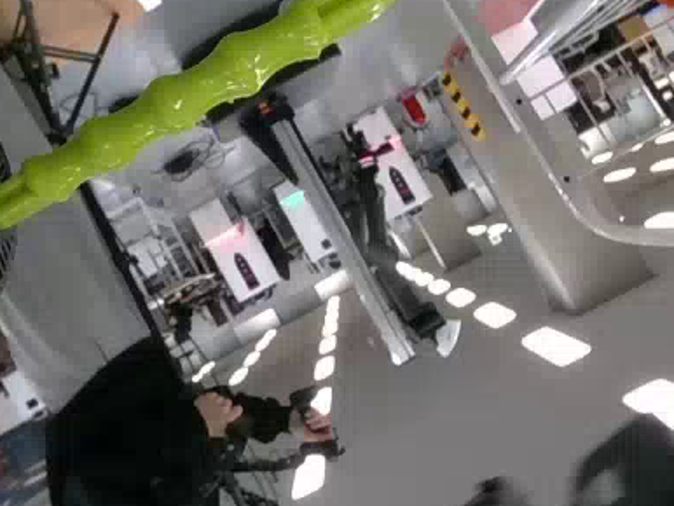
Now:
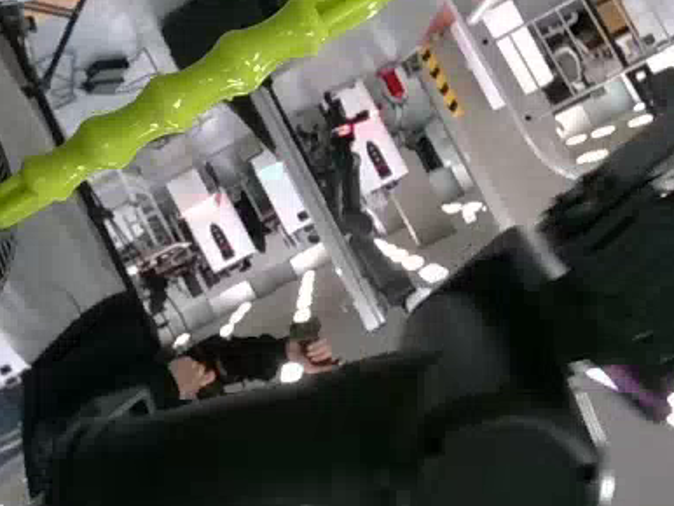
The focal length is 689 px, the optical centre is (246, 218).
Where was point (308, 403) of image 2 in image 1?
moved
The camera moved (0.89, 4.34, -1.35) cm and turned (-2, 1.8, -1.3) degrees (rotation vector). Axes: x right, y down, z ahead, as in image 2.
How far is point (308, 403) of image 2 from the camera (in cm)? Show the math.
Match in image 1: it moved, so can't triangulate
Estimated depth ~ 28.7 cm
